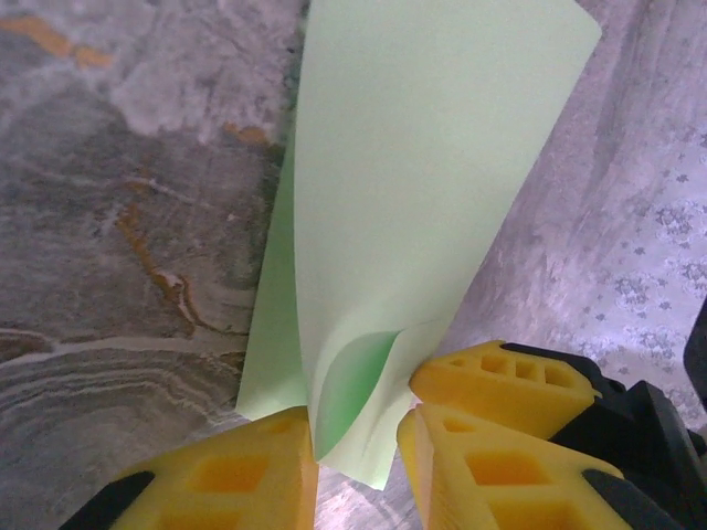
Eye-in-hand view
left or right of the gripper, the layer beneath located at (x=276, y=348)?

left

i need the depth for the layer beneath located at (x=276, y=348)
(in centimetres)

9 centimeters

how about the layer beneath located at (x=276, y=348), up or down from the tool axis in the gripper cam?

up

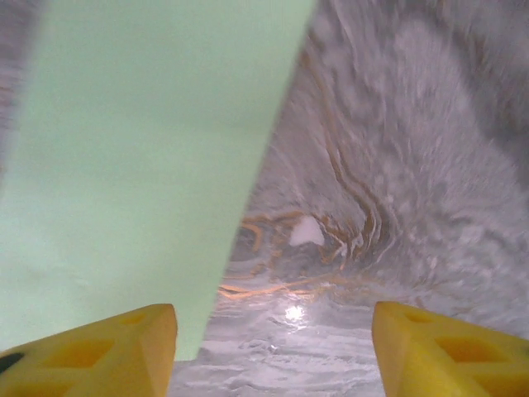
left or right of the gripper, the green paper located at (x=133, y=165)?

left

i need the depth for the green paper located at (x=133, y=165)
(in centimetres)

14 centimeters

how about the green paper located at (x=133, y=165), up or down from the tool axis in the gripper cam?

up

